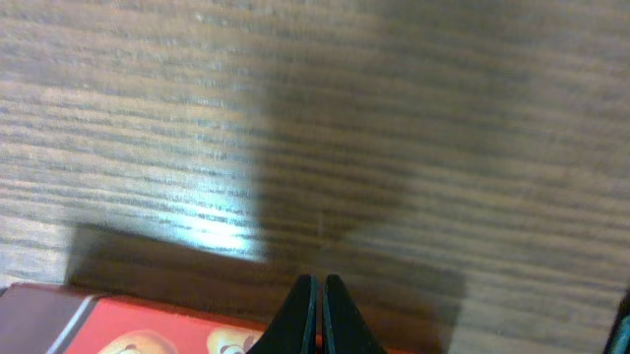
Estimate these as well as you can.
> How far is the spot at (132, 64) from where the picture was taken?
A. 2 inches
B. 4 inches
B.
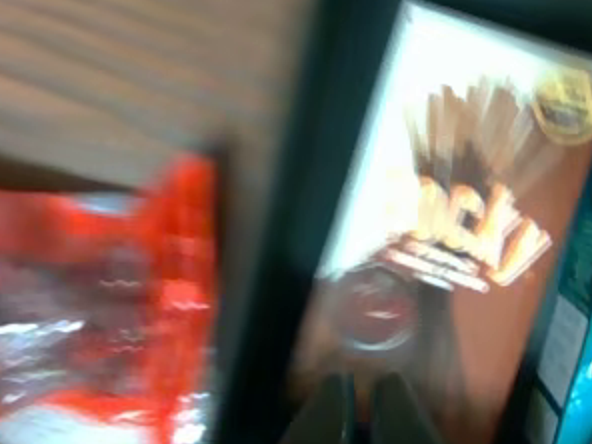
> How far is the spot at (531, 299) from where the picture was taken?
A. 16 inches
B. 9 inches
B.
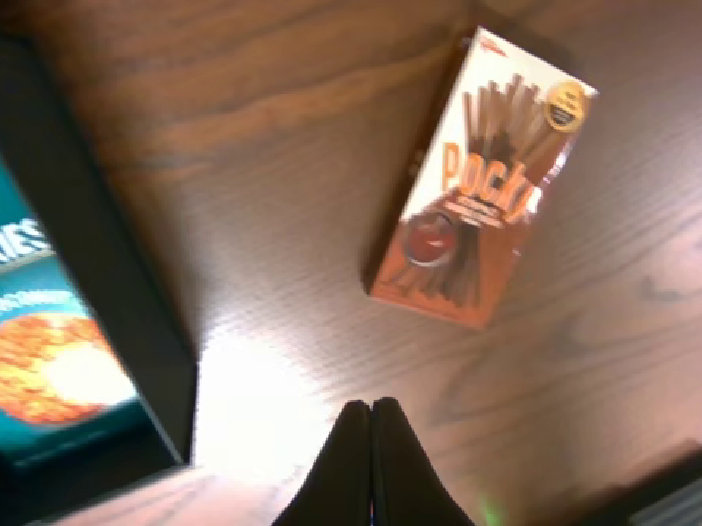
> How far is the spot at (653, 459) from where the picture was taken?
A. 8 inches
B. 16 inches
B.
